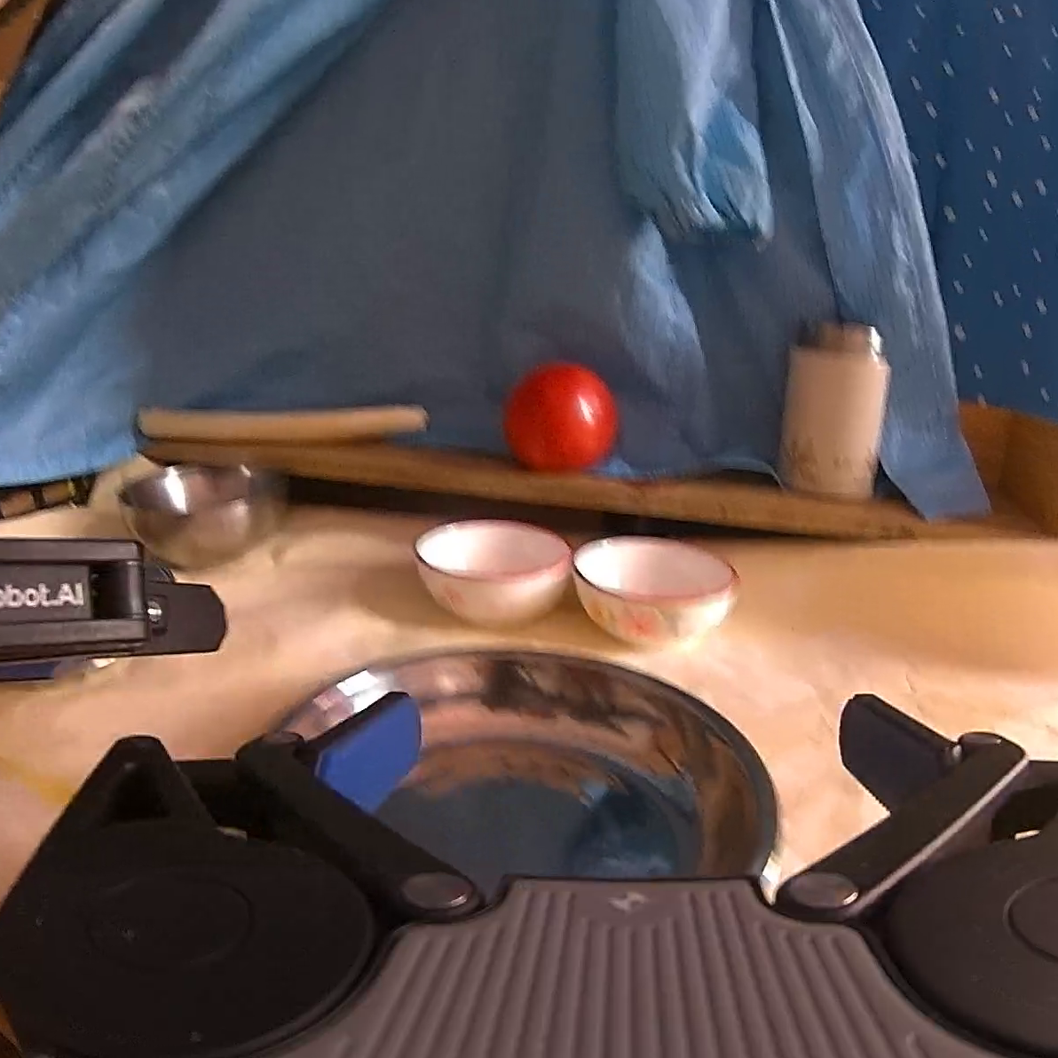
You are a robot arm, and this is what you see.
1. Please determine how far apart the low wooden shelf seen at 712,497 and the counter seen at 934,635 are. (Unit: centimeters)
About 15.3 cm.
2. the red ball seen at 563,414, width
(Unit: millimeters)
About 70 mm.
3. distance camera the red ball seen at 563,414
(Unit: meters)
About 0.381 m.
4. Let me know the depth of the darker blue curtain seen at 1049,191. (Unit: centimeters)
About 36.5 cm.
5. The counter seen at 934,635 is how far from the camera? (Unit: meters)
About 0.345 m.
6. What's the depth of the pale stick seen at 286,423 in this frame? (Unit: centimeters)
About 41.5 cm.
